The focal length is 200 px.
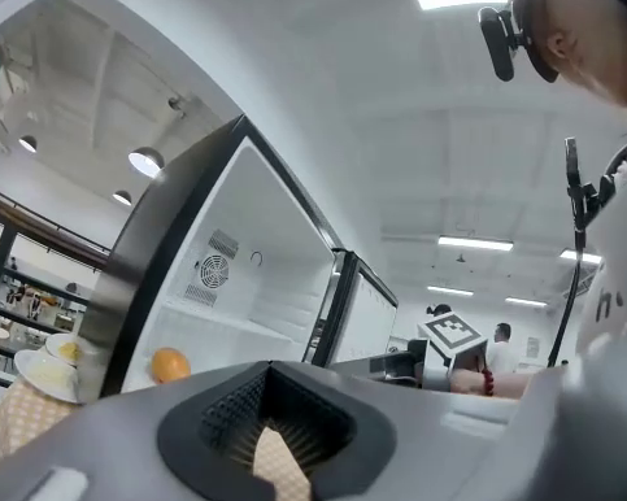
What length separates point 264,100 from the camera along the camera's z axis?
1299 millimetres

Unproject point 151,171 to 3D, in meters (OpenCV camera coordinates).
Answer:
(-2.023, -1.083, 1.918)

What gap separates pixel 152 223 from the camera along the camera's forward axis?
19.3 cm

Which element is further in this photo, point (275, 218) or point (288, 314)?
point (288, 314)

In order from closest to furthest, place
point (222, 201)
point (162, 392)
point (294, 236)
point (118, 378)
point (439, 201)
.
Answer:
point (162, 392), point (118, 378), point (222, 201), point (294, 236), point (439, 201)

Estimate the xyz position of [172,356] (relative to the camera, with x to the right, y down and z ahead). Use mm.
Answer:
(-246, 189, 259)

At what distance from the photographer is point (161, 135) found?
92.47 inches

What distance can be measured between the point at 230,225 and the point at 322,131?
6.903ft

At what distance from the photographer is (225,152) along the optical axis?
210 mm

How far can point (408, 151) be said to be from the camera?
2643 millimetres

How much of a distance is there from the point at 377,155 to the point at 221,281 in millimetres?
3090

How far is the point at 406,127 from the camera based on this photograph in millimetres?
2348

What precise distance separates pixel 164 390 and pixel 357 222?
3.226 m

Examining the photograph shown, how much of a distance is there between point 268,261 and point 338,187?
6.845 ft

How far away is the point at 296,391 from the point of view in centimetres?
7.8

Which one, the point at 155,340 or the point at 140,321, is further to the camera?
the point at 155,340

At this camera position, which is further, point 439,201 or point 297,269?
point 439,201

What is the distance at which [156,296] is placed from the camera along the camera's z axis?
0.489 ft

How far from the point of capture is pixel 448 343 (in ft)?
0.625

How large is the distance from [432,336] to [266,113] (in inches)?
66.04

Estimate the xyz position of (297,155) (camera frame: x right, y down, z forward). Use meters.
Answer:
(-0.118, -0.863, 1.696)

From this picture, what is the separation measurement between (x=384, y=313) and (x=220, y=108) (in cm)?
154.8

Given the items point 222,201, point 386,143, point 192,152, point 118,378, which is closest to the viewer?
point 118,378
